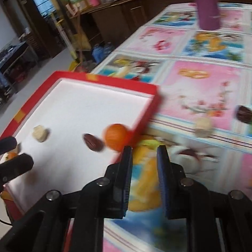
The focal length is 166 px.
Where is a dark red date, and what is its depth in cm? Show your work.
Pixel: (92, 142)
Endpoints: (82, 135), (103, 149)
Span in pixels = √((103 − 82)² + (149 − 135)²) = 25 px
Real span ≈ 3.2 cm
Depth = focal length × real span ÷ span in pixels = 166 × 3.2 ÷ 25 = 21.2 cm
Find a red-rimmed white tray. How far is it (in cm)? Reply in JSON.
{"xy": [105, 82], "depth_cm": 27.5}
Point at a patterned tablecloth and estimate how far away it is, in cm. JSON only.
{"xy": [199, 83], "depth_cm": 24.3}
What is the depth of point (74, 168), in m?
0.193
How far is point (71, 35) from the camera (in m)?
1.903
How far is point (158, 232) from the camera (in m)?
0.126
